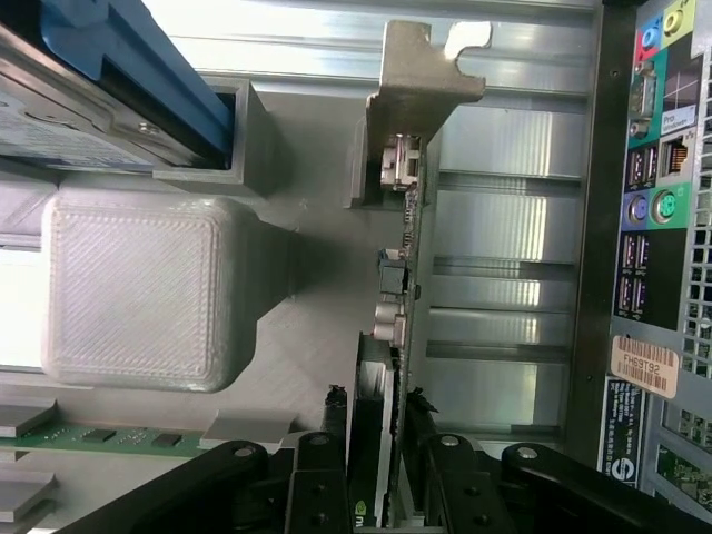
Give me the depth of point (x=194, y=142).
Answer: about 13.6cm
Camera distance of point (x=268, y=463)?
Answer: about 9.8cm
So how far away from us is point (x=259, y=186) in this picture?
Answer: about 18.3cm
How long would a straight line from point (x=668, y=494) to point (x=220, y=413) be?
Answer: about 19.7cm
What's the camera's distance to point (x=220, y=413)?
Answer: about 20.4cm
